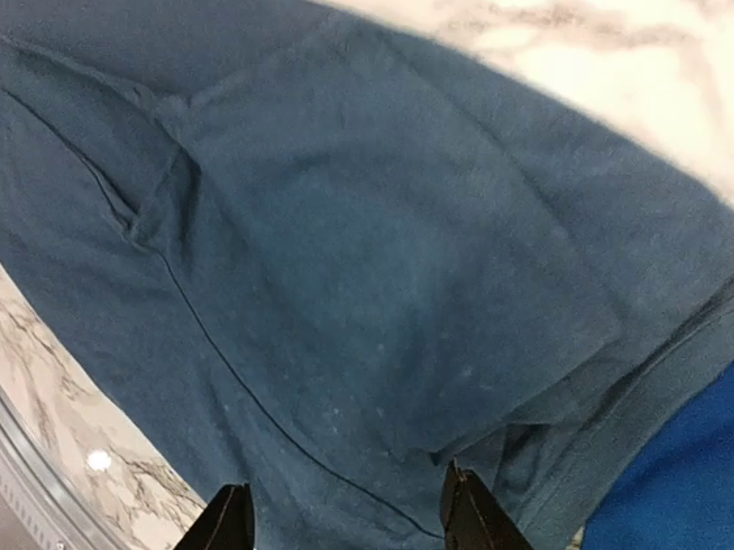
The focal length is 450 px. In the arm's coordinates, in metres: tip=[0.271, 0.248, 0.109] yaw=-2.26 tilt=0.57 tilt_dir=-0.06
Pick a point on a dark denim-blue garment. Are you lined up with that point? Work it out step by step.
Dark denim-blue garment: at (346, 261)
Going straight down, the gripper lands at: (407, 411)
Offset right in the picture: about -0.024 m
Offset up in the picture: about 0.058 m
Picture right, in the arm's axes = (cos(yaw), sin(yaw)) = (cos(-2.26), sin(-2.26)) = (-0.636, -0.772)
Picture up, in the arm's axes = (-sin(yaw), cos(yaw)) = (0.772, -0.636)
Move = offset right * picture right + offset up * picture up = -0.024 * (-0.636, -0.772) + 0.058 * (0.772, -0.636) = (0.060, -0.018) m
Target = tip + move = (0.271, 0.248) + (0.060, -0.018) = (0.331, 0.230) m
Length of the move = sqrt(0.060^2 + (-0.018)^2) = 0.063 m
Lined up (within 0.02 m)? 0.063 >= 0.02, so no
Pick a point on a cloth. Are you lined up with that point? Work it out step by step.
Cloth: at (674, 528)
Going straight down, the gripper lands at: (407, 411)
Offset right in the picture: about 0.112 m
Offset up in the picture: about -0.044 m
Picture right, in the arm's axes = (cos(yaw), sin(yaw)) = (cos(-2.26), sin(-2.26)) = (-0.636, -0.772)
Picture up, in the arm's axes = (-sin(yaw), cos(yaw)) = (0.772, -0.636)
Move = offset right * picture right + offset up * picture up = 0.112 * (-0.636, -0.772) + (-0.044) * (0.772, -0.636) = (-0.105, -0.058) m
Target = tip + move = (0.271, 0.248) + (-0.105, -0.058) = (0.166, 0.190) m
Length of the move = sqrt((-0.105)^2 + (-0.058)^2) = 0.120 m
Lined up (within 0.02 m)? 0.120 >= 0.02, so no
